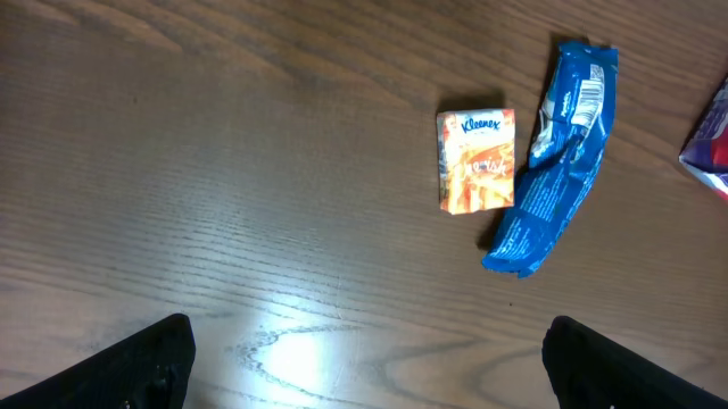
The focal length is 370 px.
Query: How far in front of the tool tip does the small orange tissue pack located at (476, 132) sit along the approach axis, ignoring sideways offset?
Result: About 0.187 m, forward only.
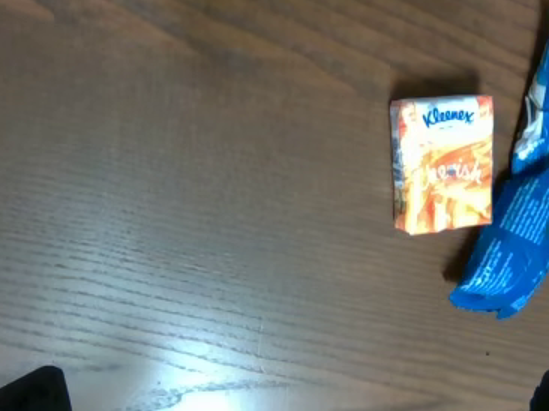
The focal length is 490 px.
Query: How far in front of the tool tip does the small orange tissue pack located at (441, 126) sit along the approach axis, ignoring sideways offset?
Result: About 0.187 m, forward only.
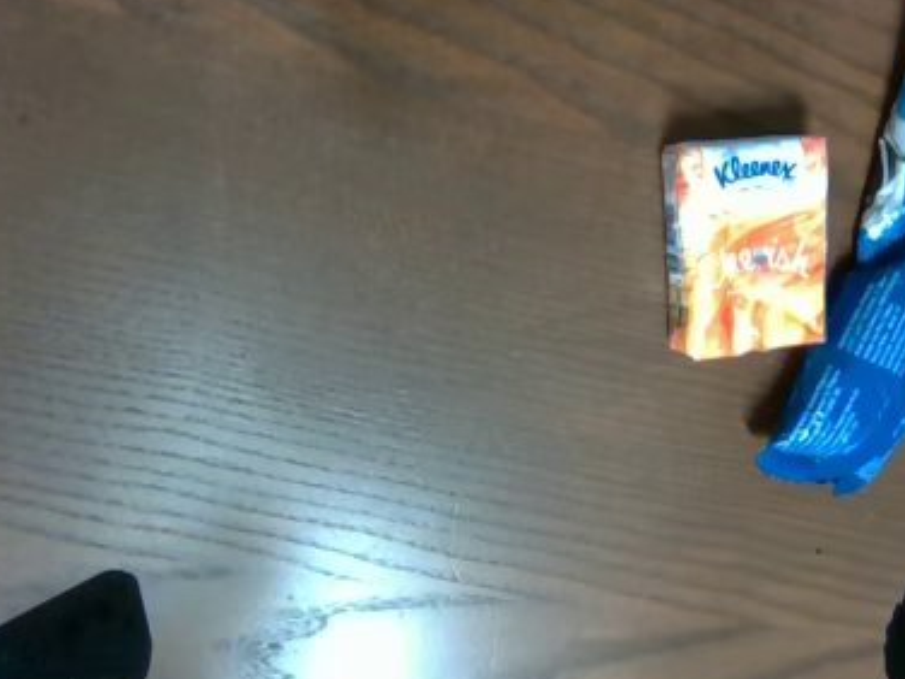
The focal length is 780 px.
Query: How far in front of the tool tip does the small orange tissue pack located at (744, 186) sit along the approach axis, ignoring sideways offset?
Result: About 0.187 m, forward only.
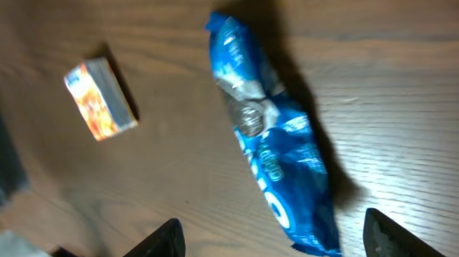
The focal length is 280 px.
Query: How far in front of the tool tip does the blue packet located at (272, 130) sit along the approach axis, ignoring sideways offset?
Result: About 0.098 m, forward only.
